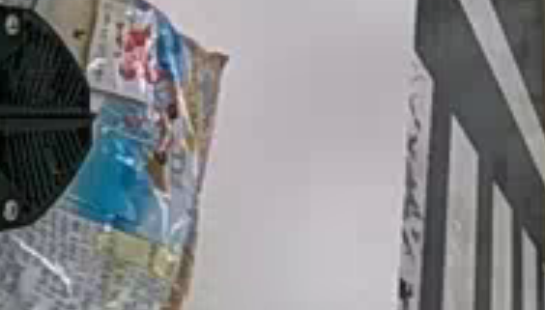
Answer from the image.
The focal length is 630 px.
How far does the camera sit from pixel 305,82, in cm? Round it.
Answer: Approximately 45 cm
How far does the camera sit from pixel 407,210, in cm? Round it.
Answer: Approximately 266 cm
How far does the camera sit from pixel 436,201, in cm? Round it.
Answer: Approximately 308 cm
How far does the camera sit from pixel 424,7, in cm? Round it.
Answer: Approximately 319 cm
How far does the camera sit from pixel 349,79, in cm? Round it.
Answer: Approximately 51 cm
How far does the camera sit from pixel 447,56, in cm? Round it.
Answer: Approximately 347 cm
